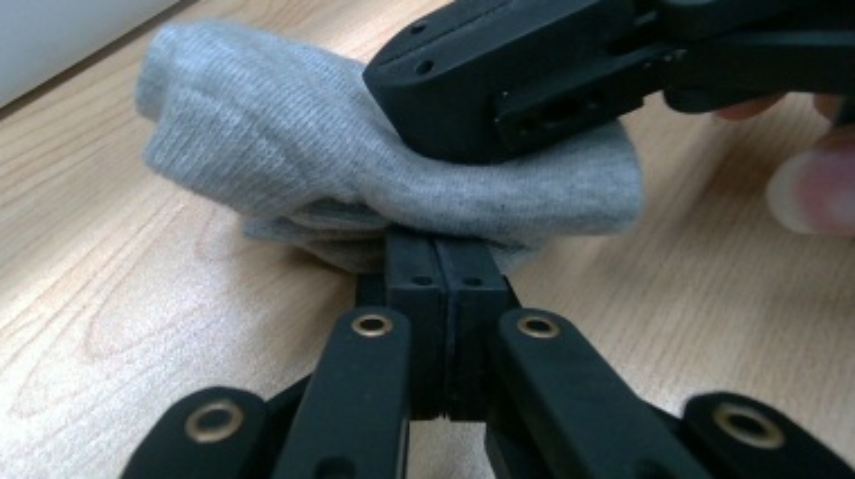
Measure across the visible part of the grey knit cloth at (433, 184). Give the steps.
Actual size: about 7.8 cm
Edge pixels: (139, 107), (613, 231)
Size in pixels = sqrt((613 - 139)^2 + (231 - 107)^2) = 490 px
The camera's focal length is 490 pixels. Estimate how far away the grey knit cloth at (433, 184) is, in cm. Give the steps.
Distance = focal length * actual size / size in pixels = 490 * 7.8 / 490 = 7.8 cm
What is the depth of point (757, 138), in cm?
14.5
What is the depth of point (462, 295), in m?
0.069
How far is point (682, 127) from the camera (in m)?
0.145
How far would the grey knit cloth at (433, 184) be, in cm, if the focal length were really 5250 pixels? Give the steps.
Distance = focal length * actual size / size in pixels = 5250 * 7.8 / 490 = 83.6 cm
